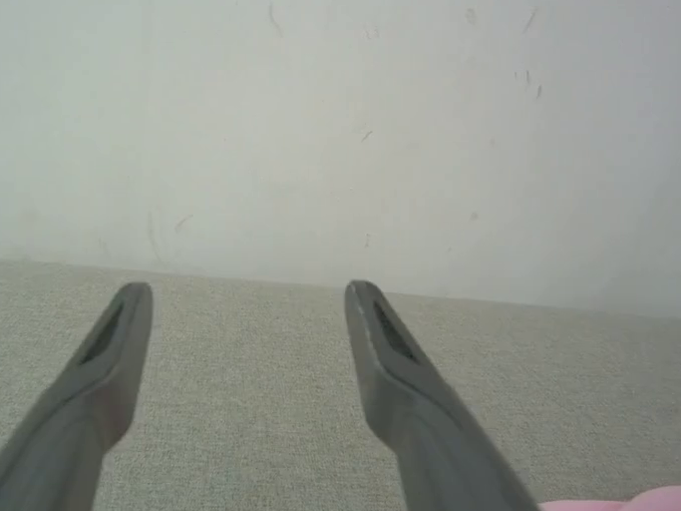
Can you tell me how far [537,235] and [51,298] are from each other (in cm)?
55.5

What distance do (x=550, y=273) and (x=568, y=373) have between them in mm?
310

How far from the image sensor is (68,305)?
35.6 centimetres

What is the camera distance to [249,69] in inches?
19.68

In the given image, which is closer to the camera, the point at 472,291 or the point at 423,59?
the point at 423,59

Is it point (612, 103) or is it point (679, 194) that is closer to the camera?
point (612, 103)

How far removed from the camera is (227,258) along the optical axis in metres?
0.598

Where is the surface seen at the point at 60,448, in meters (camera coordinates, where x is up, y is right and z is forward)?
(-0.027, -0.039, 0.065)

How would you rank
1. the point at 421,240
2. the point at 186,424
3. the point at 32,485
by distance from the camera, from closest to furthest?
the point at 32,485 → the point at 186,424 → the point at 421,240

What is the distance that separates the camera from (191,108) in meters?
0.508

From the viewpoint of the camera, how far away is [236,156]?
0.540 metres

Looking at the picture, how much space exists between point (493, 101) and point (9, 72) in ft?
1.696

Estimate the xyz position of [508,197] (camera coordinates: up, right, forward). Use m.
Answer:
(0.070, 0.196, 0.623)

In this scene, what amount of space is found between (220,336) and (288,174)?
0.260m

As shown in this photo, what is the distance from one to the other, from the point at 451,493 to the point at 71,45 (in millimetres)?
541

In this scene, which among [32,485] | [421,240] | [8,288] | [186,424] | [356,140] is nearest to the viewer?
[32,485]

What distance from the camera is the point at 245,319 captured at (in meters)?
0.380

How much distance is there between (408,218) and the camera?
2.014ft

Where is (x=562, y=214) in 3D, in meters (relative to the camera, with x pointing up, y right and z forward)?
(0.051, 0.267, 0.647)

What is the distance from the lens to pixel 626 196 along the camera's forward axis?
2.133ft

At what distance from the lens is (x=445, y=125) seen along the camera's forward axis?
56.6cm

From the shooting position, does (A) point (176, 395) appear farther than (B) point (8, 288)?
No

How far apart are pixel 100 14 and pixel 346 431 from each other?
0.444m
